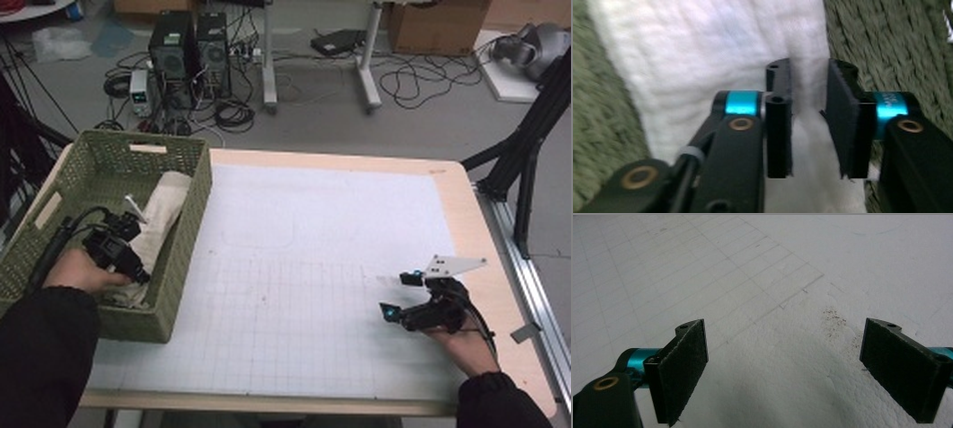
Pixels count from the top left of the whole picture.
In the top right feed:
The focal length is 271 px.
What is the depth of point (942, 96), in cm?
13.1
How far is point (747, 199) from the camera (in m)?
0.048
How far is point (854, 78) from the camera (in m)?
0.093
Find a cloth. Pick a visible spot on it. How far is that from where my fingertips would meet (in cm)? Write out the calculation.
Where the fingertips would meet: pixel (805, 87), depth ≈ 11.4 cm
Cloth: pixel (706, 14), depth ≈ 11.1 cm
Forward = object depth - fingertip depth = 11.1 - 11.4 = -0.3 cm
Right of the fingertips ≈ -4.1 cm
Down from the fingertips ≈ -3.0 cm
Straight-line distance = sqrt(forward^2 + right^2 + down^2) = sqrt((-0.3)^2 + (-4.1)^2 + (-3.0)^2) = 5.1 cm
